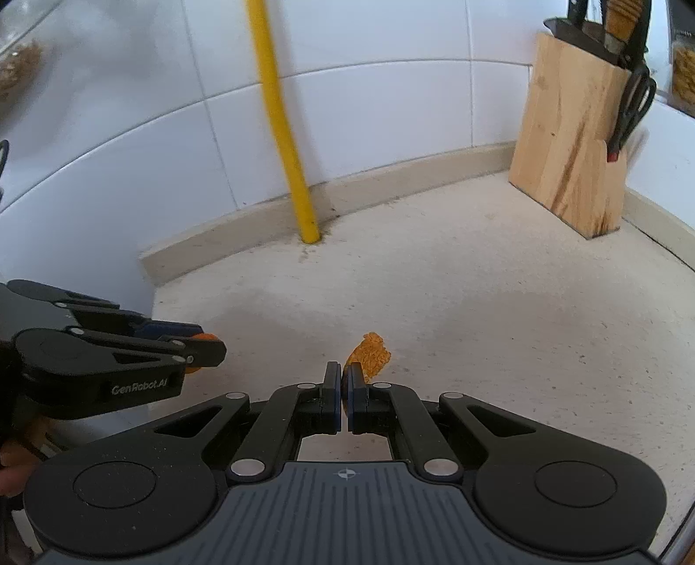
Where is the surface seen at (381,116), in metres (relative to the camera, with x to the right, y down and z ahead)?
(0.040, -0.192, 0.341)

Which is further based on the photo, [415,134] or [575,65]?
[415,134]

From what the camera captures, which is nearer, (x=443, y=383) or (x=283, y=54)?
(x=443, y=383)

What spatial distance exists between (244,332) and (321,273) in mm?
88

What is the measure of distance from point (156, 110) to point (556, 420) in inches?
16.06

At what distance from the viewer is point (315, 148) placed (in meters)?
0.334

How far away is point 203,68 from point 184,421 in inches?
12.12

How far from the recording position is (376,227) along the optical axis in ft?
1.138

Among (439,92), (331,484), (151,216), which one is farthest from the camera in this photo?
(439,92)

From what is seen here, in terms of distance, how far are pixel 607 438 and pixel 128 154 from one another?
1.488 ft

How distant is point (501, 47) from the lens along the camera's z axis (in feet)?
1.084

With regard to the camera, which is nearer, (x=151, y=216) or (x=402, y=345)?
(x=402, y=345)

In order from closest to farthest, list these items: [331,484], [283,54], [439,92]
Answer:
[331,484], [283,54], [439,92]

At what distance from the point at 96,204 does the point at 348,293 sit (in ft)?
0.914

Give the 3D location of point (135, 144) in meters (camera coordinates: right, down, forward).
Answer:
(-0.207, -0.138, 0.250)

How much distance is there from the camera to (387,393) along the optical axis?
0.095 meters

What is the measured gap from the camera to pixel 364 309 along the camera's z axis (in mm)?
255

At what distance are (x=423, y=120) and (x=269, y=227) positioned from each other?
0.746 ft

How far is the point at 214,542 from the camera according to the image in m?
0.034

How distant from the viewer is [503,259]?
279mm

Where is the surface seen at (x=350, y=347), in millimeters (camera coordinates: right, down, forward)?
(2, 46, 229)

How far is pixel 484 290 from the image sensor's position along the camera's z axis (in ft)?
0.830

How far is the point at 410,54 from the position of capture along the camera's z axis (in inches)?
12.07
